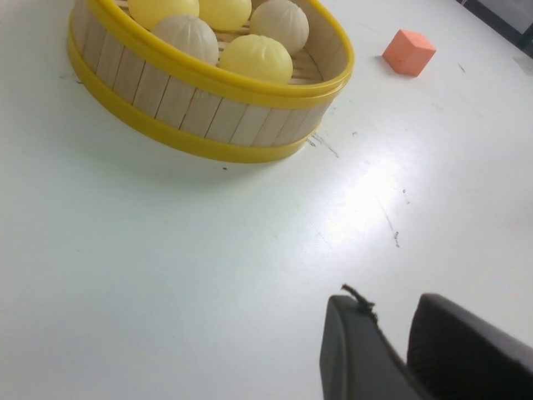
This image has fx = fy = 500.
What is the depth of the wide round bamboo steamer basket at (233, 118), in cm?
37.0
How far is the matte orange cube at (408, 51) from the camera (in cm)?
54.4
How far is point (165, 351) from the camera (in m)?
0.25
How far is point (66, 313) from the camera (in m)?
0.25
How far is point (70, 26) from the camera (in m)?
0.38
